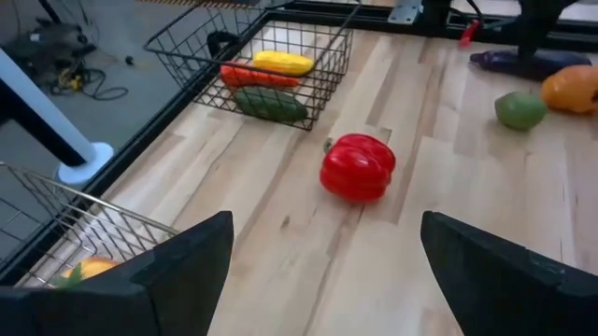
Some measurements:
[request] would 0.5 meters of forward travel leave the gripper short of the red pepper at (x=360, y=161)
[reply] No.
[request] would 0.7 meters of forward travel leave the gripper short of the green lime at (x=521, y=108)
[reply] No.
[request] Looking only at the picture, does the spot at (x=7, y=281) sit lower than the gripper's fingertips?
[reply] Yes.
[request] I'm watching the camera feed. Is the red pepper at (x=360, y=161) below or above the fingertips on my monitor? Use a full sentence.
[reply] In the image, the red pepper at (x=360, y=161) is above the fingertips.
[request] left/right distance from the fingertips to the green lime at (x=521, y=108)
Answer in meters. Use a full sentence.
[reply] Taken left-right from the claw, the green lime at (x=521, y=108) is located 0.289 meters right.
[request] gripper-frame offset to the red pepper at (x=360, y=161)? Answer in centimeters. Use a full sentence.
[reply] The fingertips will meet the red pepper at (x=360, y=161) after a gripper-frame move of 5.5 centimeters right, 5.2 centimeters down and 22.8 centimeters forward.
